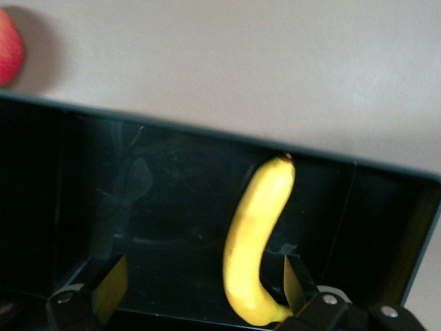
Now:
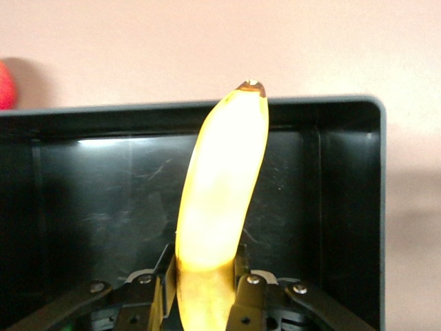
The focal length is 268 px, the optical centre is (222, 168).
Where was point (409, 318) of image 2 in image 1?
hidden
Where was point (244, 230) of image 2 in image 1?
hidden
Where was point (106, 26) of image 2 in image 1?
out of view
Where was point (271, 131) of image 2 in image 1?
hidden
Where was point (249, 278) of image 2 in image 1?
on the gripper
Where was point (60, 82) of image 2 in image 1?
[74, 41]
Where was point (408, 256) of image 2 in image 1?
hidden
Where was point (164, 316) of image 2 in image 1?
on the gripper
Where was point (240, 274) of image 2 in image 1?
on the gripper
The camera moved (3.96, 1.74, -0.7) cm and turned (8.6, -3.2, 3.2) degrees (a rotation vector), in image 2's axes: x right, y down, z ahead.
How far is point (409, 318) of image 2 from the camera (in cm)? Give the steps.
Match in image 1: hidden, so can't triangulate
Depth by eye ~ 28.5 cm
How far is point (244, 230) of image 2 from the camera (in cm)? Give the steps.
Match in image 1: hidden, so can't triangulate
Depth by eye ~ 28.1 cm
